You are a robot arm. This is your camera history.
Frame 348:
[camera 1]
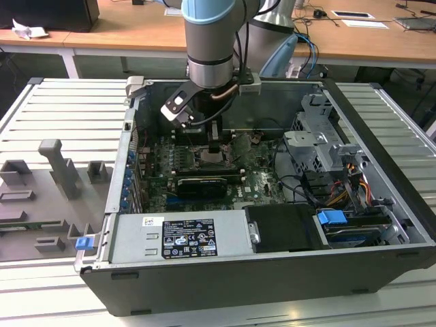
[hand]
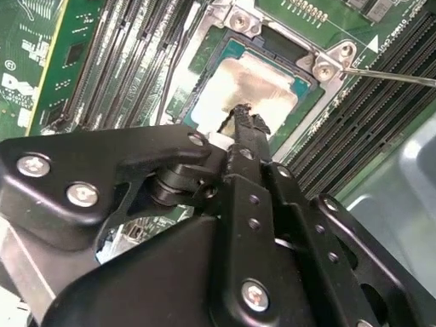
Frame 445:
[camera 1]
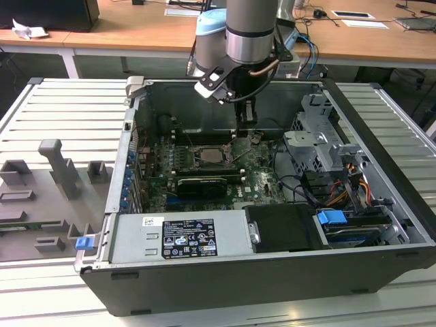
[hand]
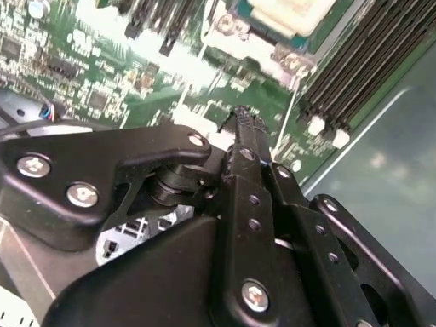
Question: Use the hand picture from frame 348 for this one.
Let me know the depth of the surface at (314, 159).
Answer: 19.2cm.

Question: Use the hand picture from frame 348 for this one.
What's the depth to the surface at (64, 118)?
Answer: 17.5cm.

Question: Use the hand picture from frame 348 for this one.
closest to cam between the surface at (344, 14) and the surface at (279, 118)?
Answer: The surface at (344, 14).

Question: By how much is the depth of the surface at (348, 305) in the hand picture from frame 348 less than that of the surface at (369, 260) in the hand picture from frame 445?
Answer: 3.0cm.

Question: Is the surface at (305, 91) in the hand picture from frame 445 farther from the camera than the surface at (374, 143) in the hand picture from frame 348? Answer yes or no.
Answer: Yes.

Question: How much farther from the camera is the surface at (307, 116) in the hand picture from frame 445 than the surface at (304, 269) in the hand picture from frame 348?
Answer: 12.6cm.

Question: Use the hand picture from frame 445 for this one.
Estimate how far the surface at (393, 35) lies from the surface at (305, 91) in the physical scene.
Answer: 5.9cm.

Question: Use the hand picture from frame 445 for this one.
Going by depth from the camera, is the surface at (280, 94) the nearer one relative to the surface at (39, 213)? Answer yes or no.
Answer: No.

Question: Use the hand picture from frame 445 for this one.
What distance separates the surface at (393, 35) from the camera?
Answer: 19.2cm.

